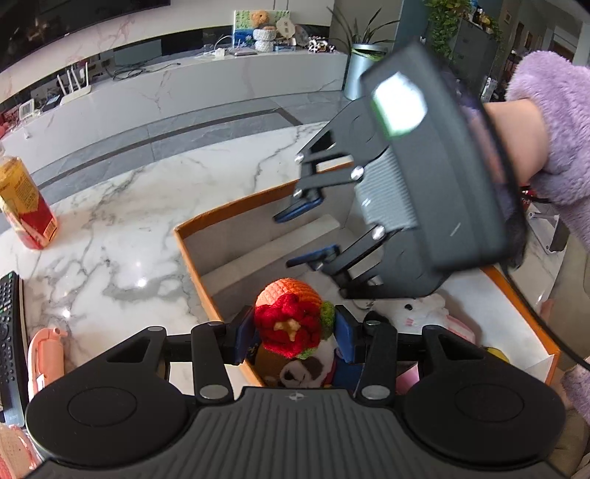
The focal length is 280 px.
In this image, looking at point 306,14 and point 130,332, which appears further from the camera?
point 306,14

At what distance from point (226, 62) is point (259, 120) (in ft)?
1.41

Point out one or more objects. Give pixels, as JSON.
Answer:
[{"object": "fluffy lilac sleeve", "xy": [553, 122]}, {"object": "red-and-yellow label", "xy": [26, 206]}, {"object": "black remote control", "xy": [11, 343]}]

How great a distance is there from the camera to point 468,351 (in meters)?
0.07

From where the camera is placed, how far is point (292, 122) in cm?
138.4

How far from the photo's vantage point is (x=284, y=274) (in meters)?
0.27

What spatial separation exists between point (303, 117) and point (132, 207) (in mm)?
1299

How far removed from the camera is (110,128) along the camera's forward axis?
3.846ft

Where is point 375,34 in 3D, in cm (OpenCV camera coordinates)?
(64.6, -169.4, 167.0)

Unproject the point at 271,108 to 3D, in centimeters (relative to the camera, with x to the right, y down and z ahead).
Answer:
(-13.8, -80.1, 148.0)

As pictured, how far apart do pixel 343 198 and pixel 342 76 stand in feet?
6.10

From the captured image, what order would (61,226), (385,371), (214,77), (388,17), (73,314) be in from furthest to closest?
(388,17) → (214,77) → (61,226) → (73,314) → (385,371)

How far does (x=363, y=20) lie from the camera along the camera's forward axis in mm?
1563

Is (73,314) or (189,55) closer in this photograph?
(73,314)

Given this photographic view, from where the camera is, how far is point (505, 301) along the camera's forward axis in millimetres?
194

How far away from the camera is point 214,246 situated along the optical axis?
231 millimetres

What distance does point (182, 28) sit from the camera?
1.15 meters

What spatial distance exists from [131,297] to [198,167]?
24.6 centimetres
